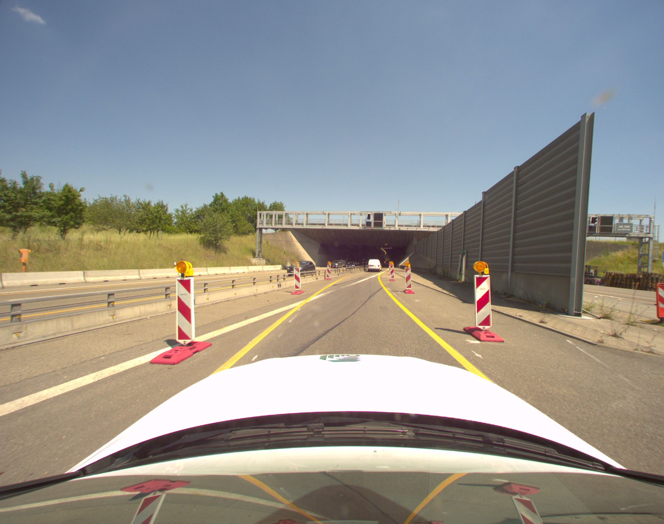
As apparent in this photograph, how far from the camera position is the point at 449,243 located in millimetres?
23889

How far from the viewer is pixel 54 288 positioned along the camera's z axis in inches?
558

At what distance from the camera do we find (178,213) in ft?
132

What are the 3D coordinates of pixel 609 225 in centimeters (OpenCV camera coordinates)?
(3460, -444, 3149)

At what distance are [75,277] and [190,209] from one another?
27.5 m

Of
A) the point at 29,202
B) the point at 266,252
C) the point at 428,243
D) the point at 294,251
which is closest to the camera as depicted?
the point at 29,202

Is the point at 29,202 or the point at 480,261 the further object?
the point at 29,202

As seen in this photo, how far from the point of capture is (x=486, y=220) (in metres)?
14.6

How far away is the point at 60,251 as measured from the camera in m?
19.5

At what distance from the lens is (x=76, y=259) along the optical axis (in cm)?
1953

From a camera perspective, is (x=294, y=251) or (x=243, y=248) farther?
(x=294, y=251)

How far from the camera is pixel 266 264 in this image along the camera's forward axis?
128ft

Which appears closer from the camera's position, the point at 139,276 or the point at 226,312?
the point at 226,312

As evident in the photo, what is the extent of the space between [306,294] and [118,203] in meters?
29.9

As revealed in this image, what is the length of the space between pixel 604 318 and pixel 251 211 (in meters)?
55.8

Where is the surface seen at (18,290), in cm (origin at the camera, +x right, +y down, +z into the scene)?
(-1399, 128, 1092)

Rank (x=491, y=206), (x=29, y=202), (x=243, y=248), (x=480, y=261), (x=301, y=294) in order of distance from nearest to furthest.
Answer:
(x=301, y=294), (x=491, y=206), (x=480, y=261), (x=29, y=202), (x=243, y=248)

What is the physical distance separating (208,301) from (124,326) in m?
3.06

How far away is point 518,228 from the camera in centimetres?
1077

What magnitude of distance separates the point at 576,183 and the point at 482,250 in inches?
318

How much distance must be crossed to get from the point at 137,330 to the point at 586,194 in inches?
484

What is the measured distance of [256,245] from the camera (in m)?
48.7

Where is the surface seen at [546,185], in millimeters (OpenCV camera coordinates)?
(7498, -2657, 8877)
